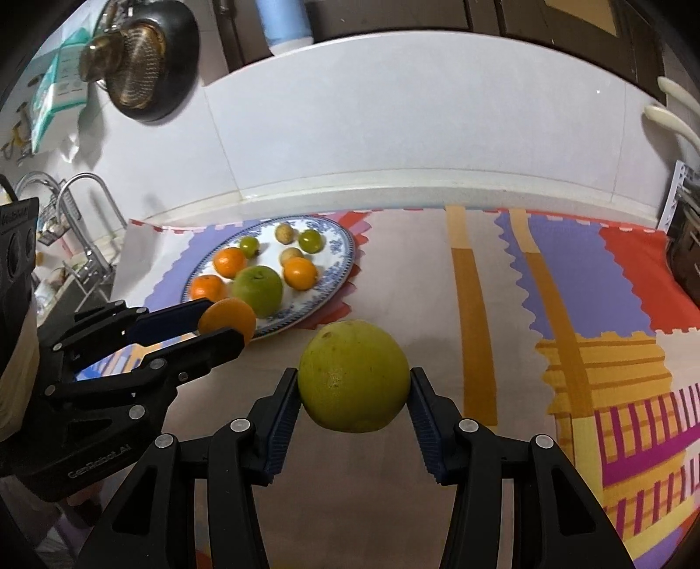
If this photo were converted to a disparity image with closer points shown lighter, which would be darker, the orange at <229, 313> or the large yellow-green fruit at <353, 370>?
The orange
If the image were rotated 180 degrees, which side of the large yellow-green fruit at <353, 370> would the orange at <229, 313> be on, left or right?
Right
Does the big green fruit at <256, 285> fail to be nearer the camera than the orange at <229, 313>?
Yes
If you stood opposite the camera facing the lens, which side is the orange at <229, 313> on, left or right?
Right
